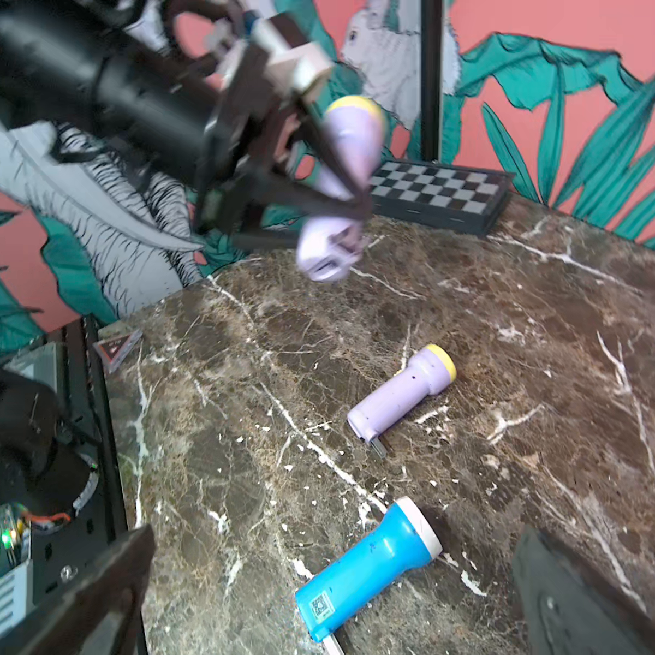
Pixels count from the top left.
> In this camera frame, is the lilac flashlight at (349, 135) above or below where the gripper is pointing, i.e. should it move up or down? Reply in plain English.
In the picture, up.
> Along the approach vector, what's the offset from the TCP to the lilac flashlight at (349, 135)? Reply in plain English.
Around 8.5 in forward.
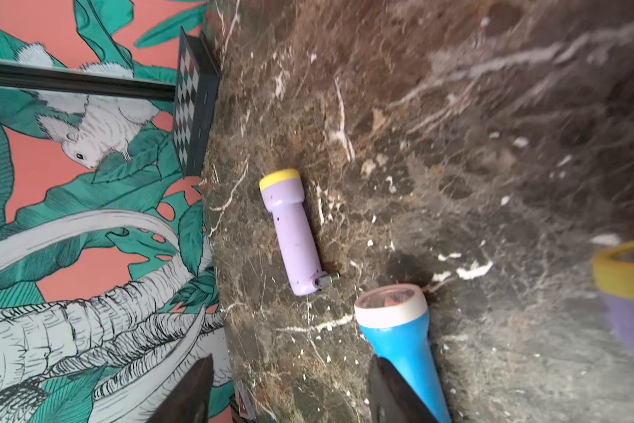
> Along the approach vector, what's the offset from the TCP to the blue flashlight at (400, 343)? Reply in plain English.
Around 2.2 in forward.
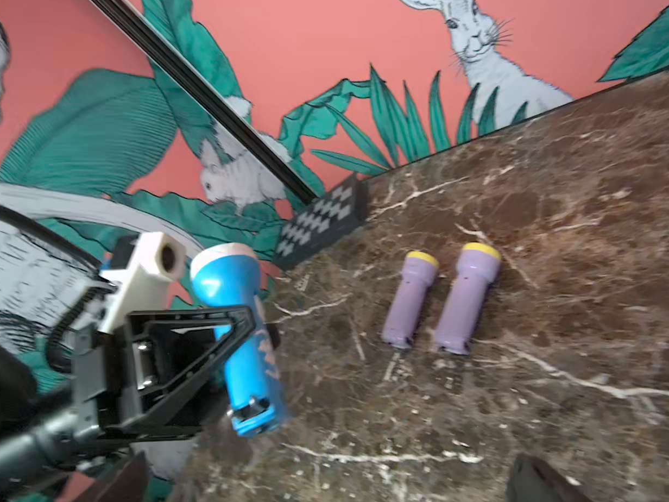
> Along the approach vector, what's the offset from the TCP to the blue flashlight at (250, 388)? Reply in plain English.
Around 3.7 in forward.
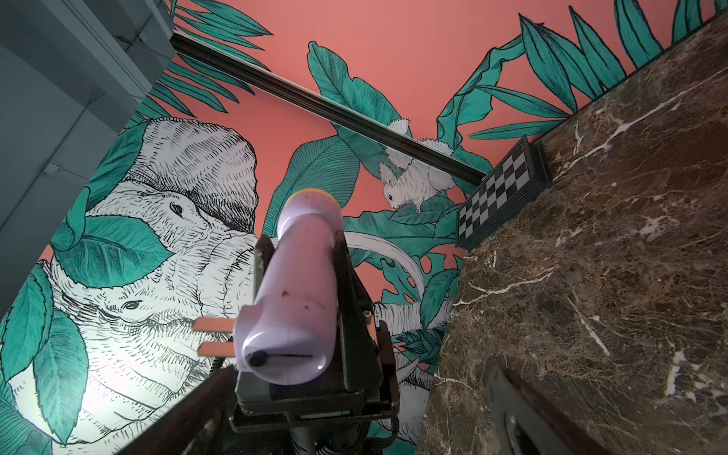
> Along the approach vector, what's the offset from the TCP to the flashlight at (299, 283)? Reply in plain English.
Around 1.0 in forward.
